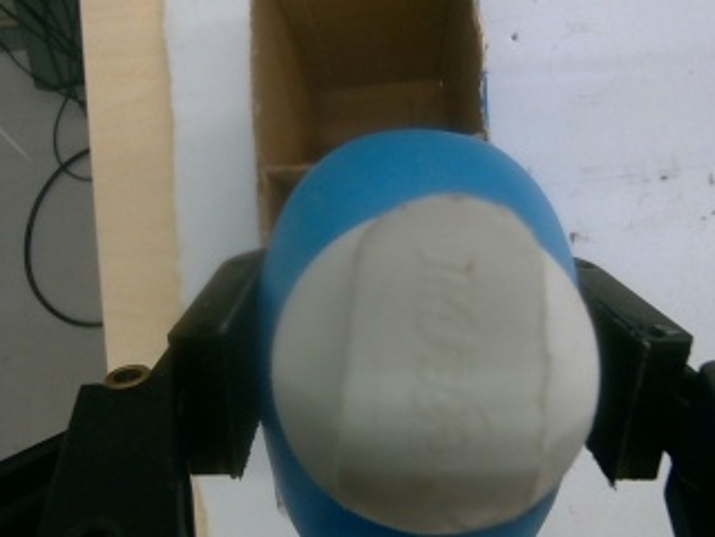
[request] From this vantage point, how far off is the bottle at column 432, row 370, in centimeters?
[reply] It's about 6.1 centimeters away.
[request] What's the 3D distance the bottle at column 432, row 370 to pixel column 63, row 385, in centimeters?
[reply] Roughly 128.5 centimeters.
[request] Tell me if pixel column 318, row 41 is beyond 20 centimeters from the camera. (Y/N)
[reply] Y
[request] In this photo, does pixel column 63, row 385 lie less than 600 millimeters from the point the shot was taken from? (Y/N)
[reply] N
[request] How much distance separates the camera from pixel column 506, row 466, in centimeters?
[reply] I'd say 6.1 centimeters.
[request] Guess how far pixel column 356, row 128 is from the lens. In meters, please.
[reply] About 0.365 meters from the camera.
